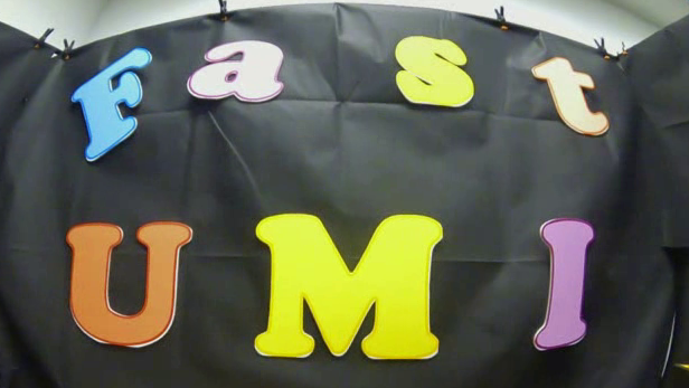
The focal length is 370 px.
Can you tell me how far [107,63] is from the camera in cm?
78.9

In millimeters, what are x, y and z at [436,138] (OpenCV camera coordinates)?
(191, -138, 725)

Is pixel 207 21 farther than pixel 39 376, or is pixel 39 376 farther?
pixel 207 21

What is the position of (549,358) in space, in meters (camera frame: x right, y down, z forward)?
(0.454, 0.351, 0.595)

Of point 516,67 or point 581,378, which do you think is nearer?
point 581,378

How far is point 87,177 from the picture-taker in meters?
0.676

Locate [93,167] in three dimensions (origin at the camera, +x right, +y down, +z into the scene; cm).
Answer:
(-56.5, -10.7, 68.4)

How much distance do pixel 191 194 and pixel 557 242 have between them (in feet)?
2.477

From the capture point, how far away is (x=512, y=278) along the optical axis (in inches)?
24.79

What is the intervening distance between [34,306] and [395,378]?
0.819 metres

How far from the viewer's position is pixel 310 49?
79.6 cm

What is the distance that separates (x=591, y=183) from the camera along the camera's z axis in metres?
0.737

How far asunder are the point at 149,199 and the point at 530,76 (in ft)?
3.227

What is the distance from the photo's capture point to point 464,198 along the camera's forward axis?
0.687m

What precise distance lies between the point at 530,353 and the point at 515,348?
0.155 feet

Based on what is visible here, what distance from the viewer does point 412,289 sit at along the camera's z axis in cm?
62.2

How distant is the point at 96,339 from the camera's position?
1.813 feet

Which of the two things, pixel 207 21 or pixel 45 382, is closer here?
pixel 45 382

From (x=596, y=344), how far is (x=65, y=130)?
1.408 metres

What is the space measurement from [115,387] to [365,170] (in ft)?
2.362

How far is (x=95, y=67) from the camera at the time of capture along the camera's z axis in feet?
2.568
